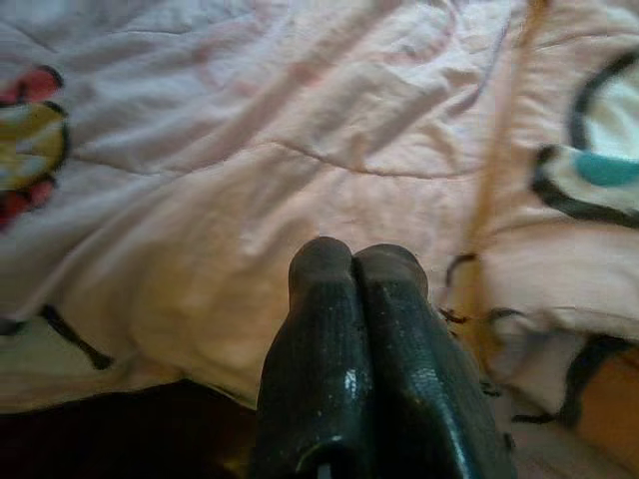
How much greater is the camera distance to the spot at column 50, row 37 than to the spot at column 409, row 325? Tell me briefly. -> Approximately 211 mm.
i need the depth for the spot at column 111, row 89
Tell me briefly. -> Somewhere near 251 mm.
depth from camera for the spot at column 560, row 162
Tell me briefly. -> About 192 mm.
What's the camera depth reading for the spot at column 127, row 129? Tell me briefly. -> The spot at column 127, row 129 sits about 241 mm away.
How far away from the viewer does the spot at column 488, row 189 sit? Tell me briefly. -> Roughly 235 mm from the viewpoint.
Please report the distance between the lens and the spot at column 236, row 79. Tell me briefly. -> Roughly 259 mm from the viewpoint.
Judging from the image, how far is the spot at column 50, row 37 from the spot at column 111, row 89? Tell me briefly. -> approx 71 mm
